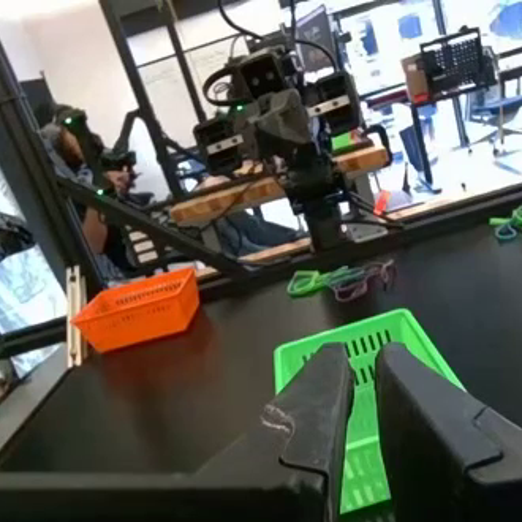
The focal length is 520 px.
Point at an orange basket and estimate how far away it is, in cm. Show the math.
Pixel: (141, 310)
Edges: (78, 328), (198, 295)
Apparent size = √((198 − 78)² + (328 − 295)²) = 124 px
True size ≈ 16.1 cm
Depth = focal length × true size / apparent size = 520 × 16.1 / 124 = 67.5 cm
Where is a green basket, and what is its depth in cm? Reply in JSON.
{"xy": [391, 326], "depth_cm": 42.4}
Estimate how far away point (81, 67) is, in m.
2.329
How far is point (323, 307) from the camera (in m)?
0.609
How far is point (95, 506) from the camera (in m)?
0.033
